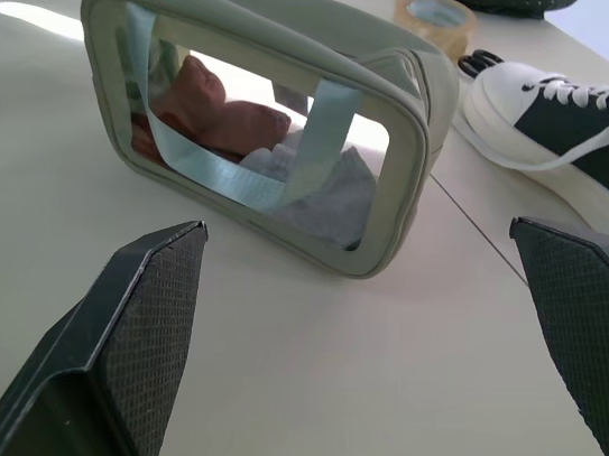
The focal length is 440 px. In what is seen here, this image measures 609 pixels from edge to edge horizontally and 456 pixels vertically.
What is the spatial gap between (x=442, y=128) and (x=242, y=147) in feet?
0.46

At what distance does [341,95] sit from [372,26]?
0.192 ft

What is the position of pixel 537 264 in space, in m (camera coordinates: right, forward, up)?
(0.048, 0.089, -0.008)

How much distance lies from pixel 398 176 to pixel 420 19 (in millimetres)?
365

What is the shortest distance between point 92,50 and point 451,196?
0.994 feet

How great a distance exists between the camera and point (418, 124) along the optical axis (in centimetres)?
22.1

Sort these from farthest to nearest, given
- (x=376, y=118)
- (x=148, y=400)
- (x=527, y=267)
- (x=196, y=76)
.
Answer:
(x=196, y=76)
(x=376, y=118)
(x=527, y=267)
(x=148, y=400)

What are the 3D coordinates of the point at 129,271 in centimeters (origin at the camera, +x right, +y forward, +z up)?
(-2.7, 7.0, -0.7)

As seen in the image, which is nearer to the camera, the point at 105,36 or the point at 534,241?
the point at 534,241

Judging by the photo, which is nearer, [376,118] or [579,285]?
[579,285]

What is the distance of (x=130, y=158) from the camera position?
1.164 ft

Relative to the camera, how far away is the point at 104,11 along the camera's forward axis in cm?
27.4

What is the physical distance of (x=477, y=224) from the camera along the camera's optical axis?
0.37m

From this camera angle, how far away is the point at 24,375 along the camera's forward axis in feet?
0.18

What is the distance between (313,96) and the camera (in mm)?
236

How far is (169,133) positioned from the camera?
1.038 feet

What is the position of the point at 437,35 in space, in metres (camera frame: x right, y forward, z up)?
(0.156, 0.506, 0.226)

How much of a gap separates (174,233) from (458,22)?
55.6 cm

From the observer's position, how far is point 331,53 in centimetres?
22.6

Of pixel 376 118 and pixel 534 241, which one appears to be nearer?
pixel 534 241

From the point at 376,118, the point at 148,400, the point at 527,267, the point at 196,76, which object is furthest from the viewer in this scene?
the point at 196,76

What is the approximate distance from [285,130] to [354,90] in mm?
104

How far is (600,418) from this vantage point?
7.0 cm
